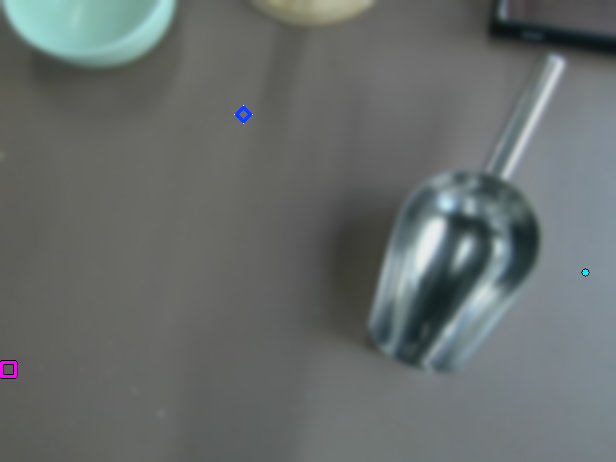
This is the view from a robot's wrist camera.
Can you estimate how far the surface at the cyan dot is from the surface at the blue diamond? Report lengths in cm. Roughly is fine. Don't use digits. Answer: Thirty centimetres
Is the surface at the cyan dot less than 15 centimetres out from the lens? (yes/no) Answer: No
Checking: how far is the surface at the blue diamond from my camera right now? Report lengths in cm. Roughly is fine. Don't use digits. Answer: Thirty-seven centimetres
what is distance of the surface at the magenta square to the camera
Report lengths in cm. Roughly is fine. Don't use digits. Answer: Thirty-five centimetres
